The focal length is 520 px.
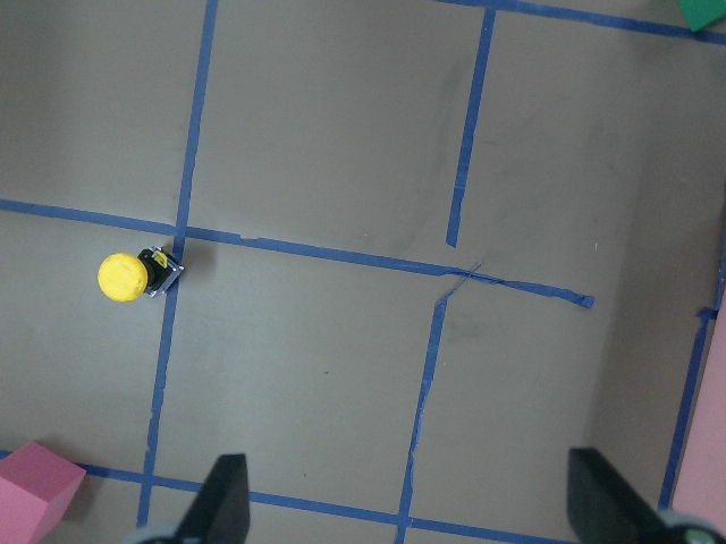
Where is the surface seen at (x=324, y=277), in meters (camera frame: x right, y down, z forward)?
(-0.041, 0.008, 0.483)

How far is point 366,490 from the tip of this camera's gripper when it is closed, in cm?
37.2

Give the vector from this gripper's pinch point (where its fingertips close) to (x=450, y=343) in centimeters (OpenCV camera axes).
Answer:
(6.4, 1.0, 32.6)

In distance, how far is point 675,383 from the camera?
48.4 centimetres

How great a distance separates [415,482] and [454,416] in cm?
7.4

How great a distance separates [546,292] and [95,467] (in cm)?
45.8

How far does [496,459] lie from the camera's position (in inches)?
19.44

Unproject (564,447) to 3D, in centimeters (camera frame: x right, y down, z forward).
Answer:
(18.2, 16.8, 49.1)

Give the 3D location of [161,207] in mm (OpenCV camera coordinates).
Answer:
(-190, -55, 479)

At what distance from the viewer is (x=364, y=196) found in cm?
47.6

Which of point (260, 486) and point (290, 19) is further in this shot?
point (260, 486)

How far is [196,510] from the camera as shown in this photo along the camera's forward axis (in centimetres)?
11.4

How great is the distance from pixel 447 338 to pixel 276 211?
19.6cm

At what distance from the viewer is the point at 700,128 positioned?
1.527 ft

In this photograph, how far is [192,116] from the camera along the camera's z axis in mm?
472

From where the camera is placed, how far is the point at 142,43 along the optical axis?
467mm

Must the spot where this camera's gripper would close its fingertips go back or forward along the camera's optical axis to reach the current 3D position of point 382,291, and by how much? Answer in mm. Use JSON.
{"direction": "forward", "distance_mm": 323}

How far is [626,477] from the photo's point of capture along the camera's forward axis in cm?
49.3

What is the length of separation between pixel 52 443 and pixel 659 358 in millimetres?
579

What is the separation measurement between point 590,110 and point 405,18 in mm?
183

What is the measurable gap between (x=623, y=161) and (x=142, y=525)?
567 mm

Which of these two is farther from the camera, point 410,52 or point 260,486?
point 260,486

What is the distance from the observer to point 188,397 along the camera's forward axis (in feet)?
1.625

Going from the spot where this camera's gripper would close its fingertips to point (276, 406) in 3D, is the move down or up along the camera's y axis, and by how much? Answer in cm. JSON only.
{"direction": "down", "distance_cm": 7.0}

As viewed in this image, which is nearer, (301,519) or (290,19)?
(290,19)
